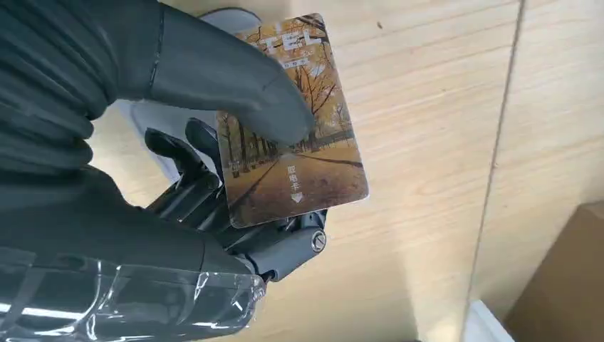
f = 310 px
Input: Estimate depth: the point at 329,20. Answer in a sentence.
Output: The camera sees the point at 329,20 at a depth of 181mm.
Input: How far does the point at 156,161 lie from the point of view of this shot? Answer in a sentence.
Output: Relative to the camera, the point at 156,161 sits at a depth of 222mm.
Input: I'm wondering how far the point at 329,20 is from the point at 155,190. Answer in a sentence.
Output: The distance separating the point at 155,190 and the point at 329,20 is roughly 175mm.
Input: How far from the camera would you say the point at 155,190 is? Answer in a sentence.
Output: The z-distance from the camera to the point at 155,190 is 237mm.
